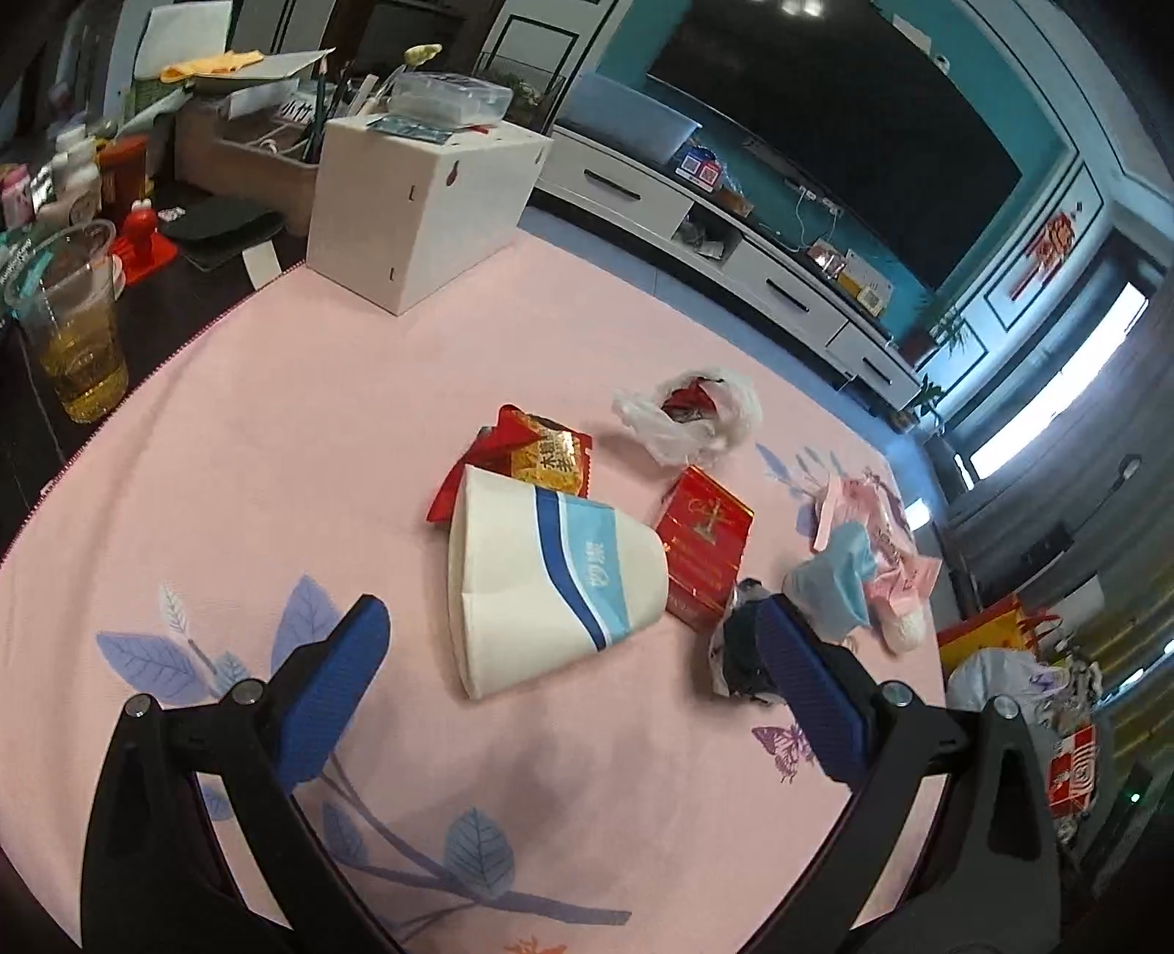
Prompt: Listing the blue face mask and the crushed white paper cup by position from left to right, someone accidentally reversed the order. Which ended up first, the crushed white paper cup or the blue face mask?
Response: the blue face mask

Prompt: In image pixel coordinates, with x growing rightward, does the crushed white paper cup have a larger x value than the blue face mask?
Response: no

